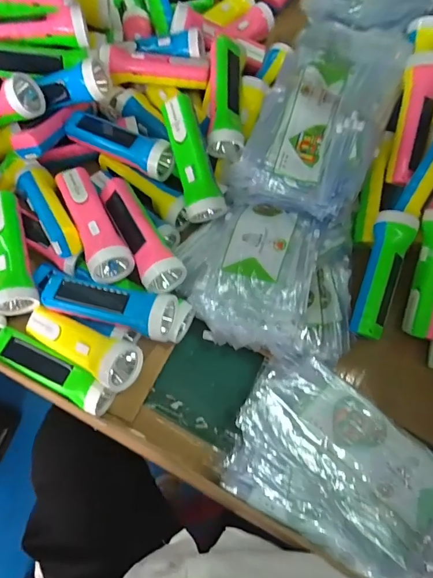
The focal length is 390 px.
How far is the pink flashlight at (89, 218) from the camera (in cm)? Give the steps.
Endpoints: (74, 168), (117, 281)
Physical size ≈ 15.5 cm
Size in the image = sqrt((117 - 74)^2 + (281 - 168)^2) = 121 px
Distance = focal length * physical size / size in the image = 390 * 15.5 / 121 = 50.0 cm
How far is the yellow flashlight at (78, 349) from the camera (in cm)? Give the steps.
Endpoints: (35, 308), (136, 379)
Physical size ≈ 14.8 cm
Size in the image = sqrt((136 - 35)^2 + (379 - 308)^2) = 123 px
Distance = focal length * physical size / size in the image = 390 * 14.8 / 123 = 46.9 cm
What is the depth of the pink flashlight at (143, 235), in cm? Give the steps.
Endpoints: (104, 185), (175, 289)
Physical size ≈ 16.0 cm
Size in the image = sqrt((175 - 104)^2 + (289 - 185)^2) = 126 px
Distance = focal length * physical size / size in the image = 390 * 16.0 / 126 = 49.5 cm
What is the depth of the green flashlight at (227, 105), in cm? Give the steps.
Endpoints: (225, 36), (225, 159)
Physical size ≈ 17.6 cm
Size in the image = 159 - 36 = 123 px
Distance = focal length * physical size / size in the image = 390 * 17.6 / 123 = 55.8 cm
